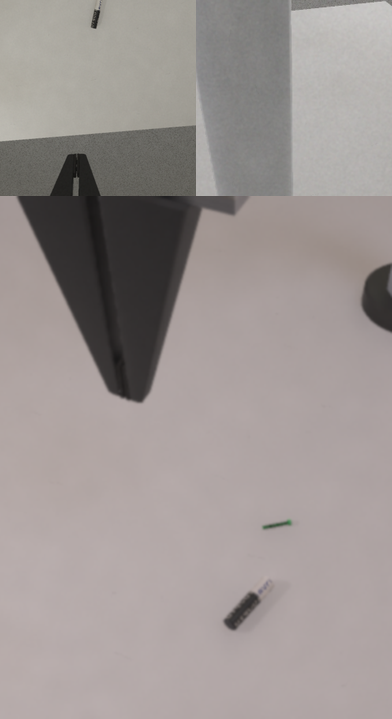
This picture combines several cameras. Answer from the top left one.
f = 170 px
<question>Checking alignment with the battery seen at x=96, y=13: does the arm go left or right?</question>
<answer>right</answer>
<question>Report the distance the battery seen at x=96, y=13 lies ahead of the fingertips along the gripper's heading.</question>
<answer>about 9.6in</answer>
